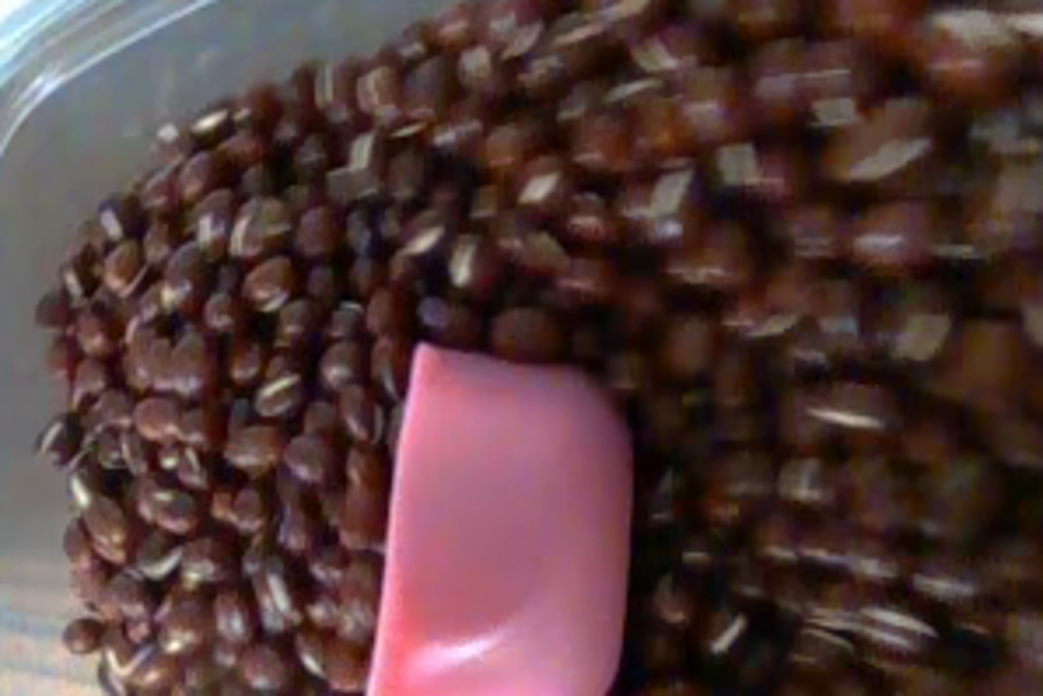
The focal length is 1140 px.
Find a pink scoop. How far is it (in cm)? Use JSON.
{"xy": [516, 484], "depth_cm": 10.8}
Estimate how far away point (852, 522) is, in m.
0.100
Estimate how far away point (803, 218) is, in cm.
10.1
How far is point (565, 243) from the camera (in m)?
0.116
